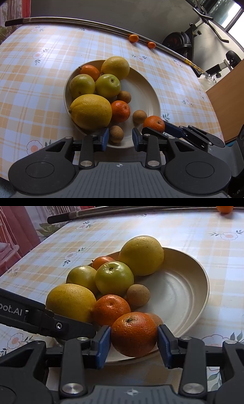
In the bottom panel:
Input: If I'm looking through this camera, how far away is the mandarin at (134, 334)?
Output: 13.1 cm
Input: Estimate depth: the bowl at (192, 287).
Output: 23.1 cm
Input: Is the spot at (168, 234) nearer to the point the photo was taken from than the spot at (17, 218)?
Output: yes
